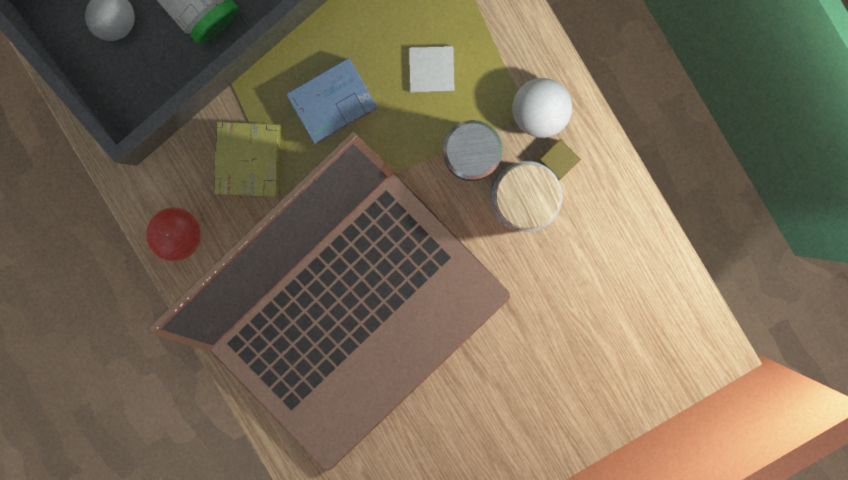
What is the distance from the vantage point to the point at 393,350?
1.821 m

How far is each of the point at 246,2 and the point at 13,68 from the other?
940mm

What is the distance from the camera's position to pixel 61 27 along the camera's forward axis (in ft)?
5.998

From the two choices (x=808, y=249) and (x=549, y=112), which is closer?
(x=549, y=112)

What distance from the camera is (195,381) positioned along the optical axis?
2.632 metres

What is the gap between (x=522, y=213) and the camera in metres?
1.719

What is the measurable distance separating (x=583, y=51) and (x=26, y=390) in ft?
3.663

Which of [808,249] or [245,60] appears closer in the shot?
[245,60]

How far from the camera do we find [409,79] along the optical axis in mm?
1826

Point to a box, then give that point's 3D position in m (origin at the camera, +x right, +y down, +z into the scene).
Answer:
(332, 101), at (-0.107, -0.163, 1.801)

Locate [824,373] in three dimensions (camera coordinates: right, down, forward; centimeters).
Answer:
(68.2, 22.7, 261.3)

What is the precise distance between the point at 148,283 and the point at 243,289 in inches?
36.43

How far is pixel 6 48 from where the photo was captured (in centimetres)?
262.5

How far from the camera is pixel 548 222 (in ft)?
5.699

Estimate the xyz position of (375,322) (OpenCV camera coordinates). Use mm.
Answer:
(-58, 98, 1819)

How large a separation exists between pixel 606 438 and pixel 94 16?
780mm

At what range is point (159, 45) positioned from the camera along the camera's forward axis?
1827 mm

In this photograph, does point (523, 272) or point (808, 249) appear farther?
point (808, 249)
